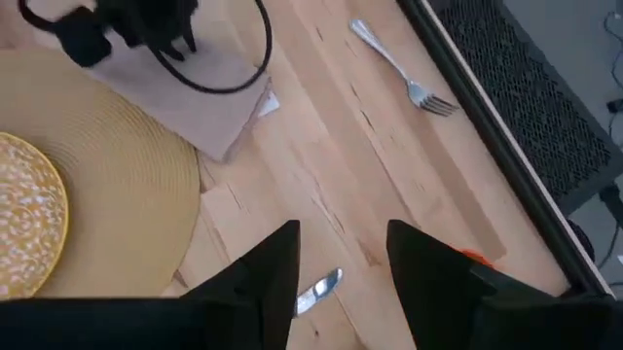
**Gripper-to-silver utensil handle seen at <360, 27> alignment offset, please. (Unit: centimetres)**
right 5.3, up 9.8

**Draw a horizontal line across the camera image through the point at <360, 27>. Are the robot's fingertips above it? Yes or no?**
No.

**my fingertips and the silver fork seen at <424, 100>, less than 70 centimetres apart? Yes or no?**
Yes.

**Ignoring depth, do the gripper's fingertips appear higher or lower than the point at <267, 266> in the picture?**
Higher.

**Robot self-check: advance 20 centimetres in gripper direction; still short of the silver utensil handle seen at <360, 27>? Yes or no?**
Yes.

